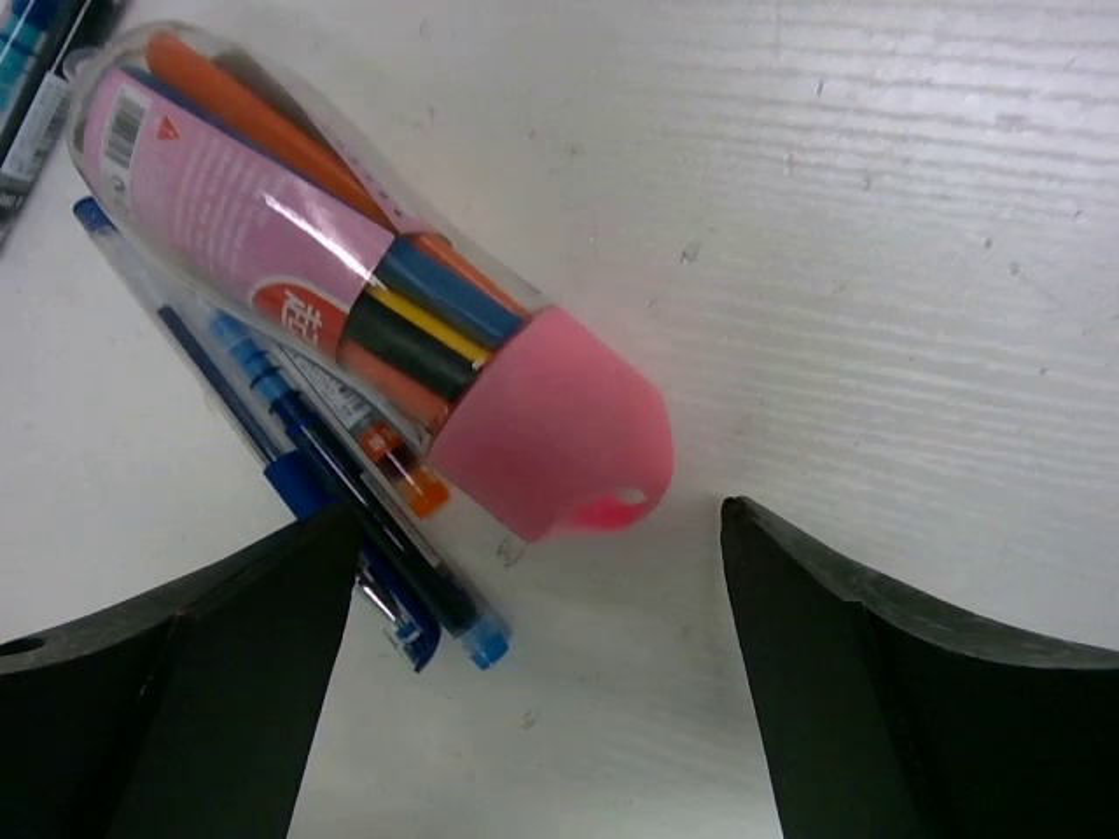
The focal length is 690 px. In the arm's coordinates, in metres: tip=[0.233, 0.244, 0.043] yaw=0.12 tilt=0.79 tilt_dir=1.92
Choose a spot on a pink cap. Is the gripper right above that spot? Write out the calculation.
Pink cap: at (551, 446)
Spot straight below the gripper: (538, 513)
Error right in the image ≈ 0.008 m
Error up in the image ≈ 0.018 m
Image right, in the arm's axes = (cos(yaw), sin(yaw)) = (cos(0.12), sin(0.12)) = (0.993, 0.120)
Image up, in the arm's axes = (-sin(yaw), cos(yaw)) = (-0.120, 0.993)
Move = error right * image right + error up * image up = 0.008 * (0.993, 0.120) + 0.018 * (-0.120, 0.993) = (0.006, 0.019) m
Goal = tip + move = (0.233, 0.244) + (0.006, 0.019) = (0.239, 0.263) m
Length of the move = sqrt(0.006^2 + 0.019^2) = 0.01992 m
Lined up (within 0.02 m)? 0.01992 < 0.02, so yes
